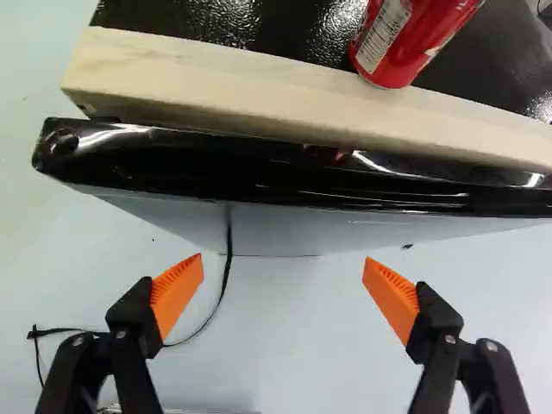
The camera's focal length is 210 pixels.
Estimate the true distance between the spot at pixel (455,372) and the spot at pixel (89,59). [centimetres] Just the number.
26.0
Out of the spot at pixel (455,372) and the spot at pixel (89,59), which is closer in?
spot at pixel (455,372)
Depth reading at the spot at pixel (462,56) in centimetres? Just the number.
19.6
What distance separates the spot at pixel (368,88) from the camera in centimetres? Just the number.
15.4
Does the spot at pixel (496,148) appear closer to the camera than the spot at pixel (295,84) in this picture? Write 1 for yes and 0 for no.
0
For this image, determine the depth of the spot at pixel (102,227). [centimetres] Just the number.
79.6
